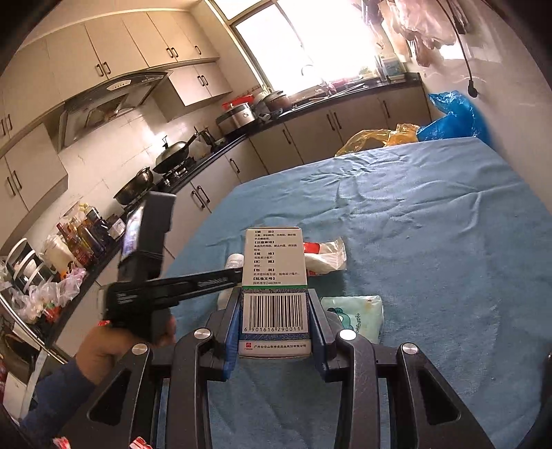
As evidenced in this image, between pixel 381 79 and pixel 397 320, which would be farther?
pixel 381 79

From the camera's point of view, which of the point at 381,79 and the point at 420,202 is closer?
the point at 420,202

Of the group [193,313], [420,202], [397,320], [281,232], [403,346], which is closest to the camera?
[403,346]

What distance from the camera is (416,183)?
26.9cm

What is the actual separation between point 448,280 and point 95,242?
1.20 meters

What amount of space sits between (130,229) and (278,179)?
40.9 cm

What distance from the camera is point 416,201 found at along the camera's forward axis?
0.790 ft

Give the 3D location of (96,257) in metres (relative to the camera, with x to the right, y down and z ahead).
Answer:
(-0.879, 0.097, 0.784)

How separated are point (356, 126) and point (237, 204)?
3.982ft

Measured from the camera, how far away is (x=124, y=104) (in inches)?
42.54

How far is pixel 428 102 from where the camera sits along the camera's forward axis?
0.86 m

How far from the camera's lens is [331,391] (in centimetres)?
13.0

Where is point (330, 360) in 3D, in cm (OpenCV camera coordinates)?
(2.2, 4.6, 6.7)

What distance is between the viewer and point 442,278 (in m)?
0.15

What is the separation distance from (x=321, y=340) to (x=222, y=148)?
1592 millimetres

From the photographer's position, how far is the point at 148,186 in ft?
3.73

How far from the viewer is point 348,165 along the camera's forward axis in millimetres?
413
